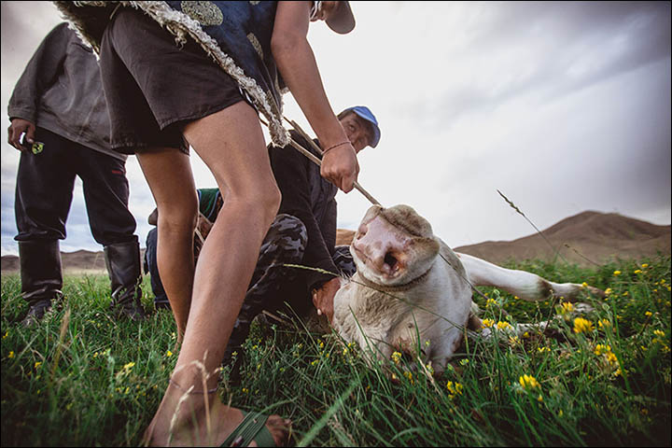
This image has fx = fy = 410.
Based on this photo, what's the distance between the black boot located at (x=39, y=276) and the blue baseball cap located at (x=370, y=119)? 1.47 meters.
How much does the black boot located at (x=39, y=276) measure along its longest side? 0.31 meters.
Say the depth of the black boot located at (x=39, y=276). 1.54 meters.
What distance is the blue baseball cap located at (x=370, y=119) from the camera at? 1.87 meters.
